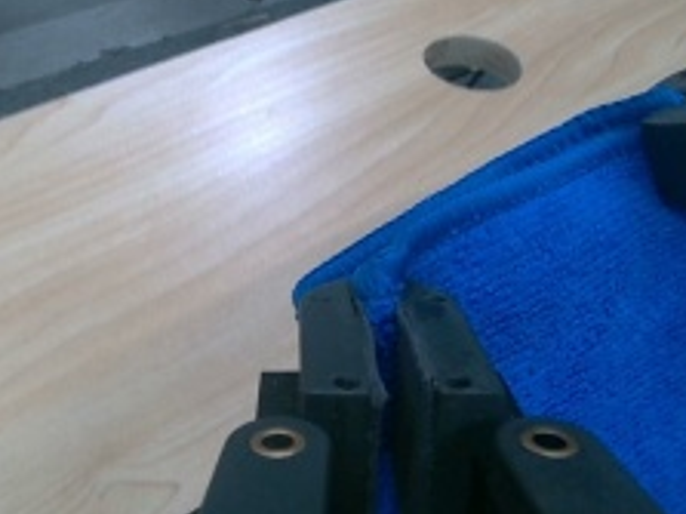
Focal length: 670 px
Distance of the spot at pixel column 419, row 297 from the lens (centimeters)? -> 9.6 centimeters.
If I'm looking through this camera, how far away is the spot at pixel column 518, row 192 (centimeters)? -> 12.4 centimeters.
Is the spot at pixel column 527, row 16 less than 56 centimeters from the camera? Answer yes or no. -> Yes.
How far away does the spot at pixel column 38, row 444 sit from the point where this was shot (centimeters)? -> 18.5 centimeters.
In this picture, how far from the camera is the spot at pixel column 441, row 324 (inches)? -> 3.5 inches.
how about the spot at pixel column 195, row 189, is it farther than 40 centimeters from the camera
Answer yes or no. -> No.
